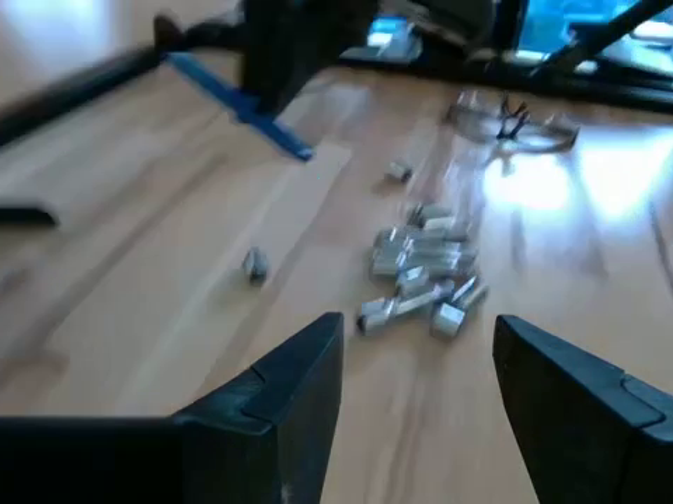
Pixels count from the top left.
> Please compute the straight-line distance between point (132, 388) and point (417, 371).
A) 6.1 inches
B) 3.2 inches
A
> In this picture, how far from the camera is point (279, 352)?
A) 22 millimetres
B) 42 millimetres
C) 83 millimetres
C
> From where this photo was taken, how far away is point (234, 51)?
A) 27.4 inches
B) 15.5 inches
A
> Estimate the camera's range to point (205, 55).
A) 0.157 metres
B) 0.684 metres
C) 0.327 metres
B
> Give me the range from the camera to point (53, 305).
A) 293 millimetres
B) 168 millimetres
A
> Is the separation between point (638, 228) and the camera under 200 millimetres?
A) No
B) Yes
A
